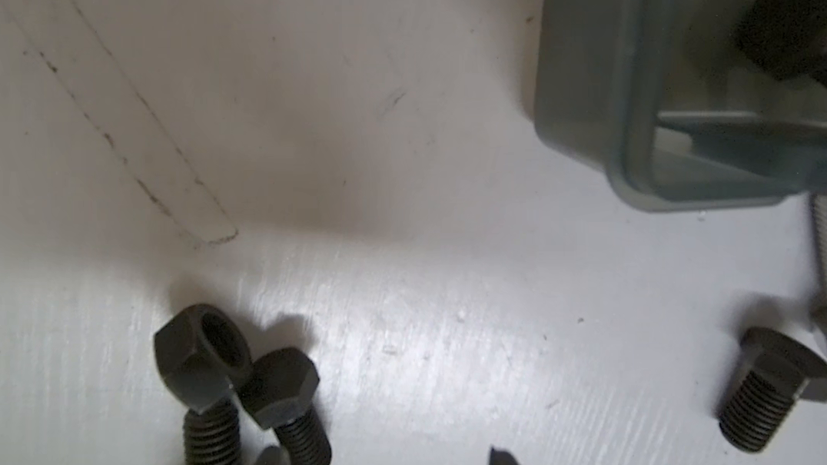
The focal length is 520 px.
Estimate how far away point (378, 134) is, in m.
0.13
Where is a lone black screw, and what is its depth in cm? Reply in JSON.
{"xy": [770, 390], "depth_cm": 15.1}
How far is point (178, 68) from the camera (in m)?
0.12
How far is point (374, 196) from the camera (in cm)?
12.9
